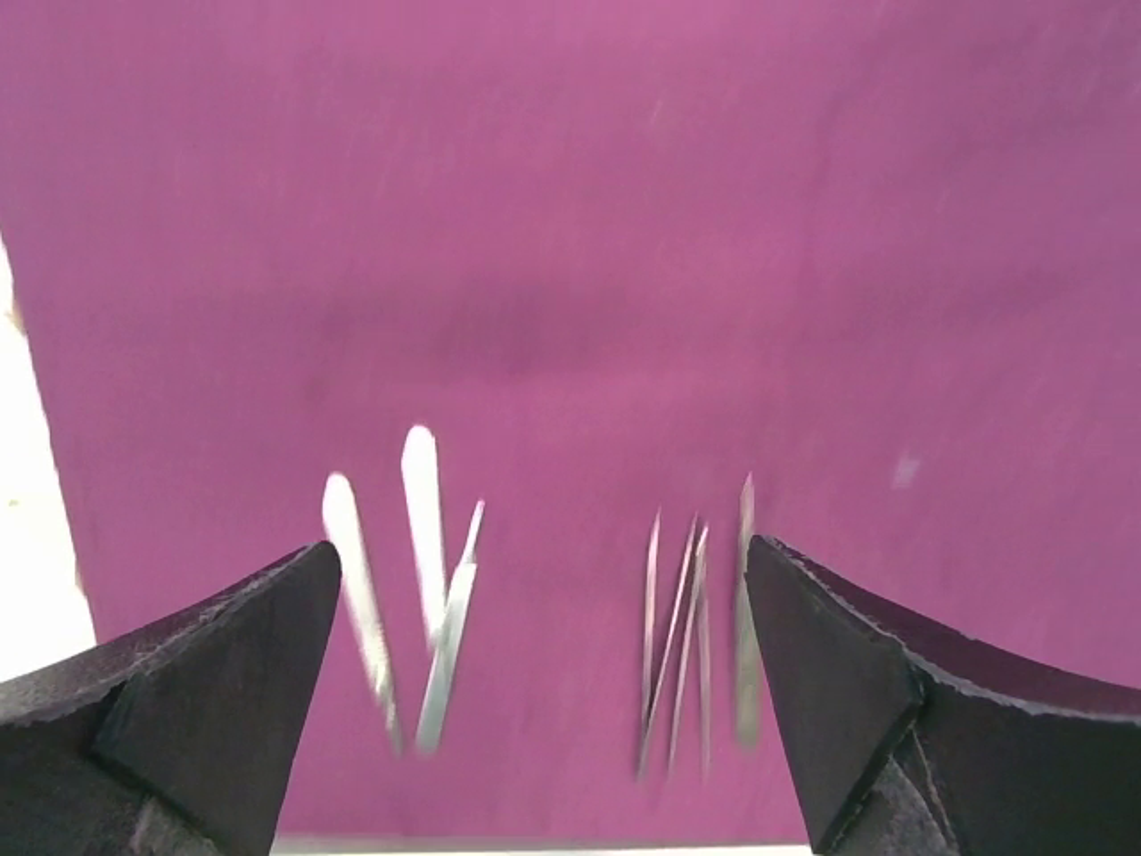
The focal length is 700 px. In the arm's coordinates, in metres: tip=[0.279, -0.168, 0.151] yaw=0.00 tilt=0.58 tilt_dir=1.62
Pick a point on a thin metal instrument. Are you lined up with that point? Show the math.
Thin metal instrument: at (437, 694)
Where the gripper would land: (569, 407)
Error right in the image ≈ -0.060 m
Error up in the image ≈ -0.137 m
Image right, in the arm's axes = (cos(yaw), sin(yaw)) = (cos(0.00), sin(0.00)) = (1.000, 0.000)
Image up, in the arm's axes = (-sin(yaw), cos(yaw)) = (0.000, 1.000)
Move = error right × image right + error up × image up = -0.060 × (1.000, 0.000) + (-0.137) × (0.000, 1.000) = (-0.060, -0.137) m
New position = tip + move = (0.279, -0.168) + (-0.060, -0.137) = (0.219, -0.305) m
Distance to move = √((-0.060)² + (-0.137)²) = 0.150 m
Lined up (within 0.02 m)? 0.150 ≥ 0.02, so no
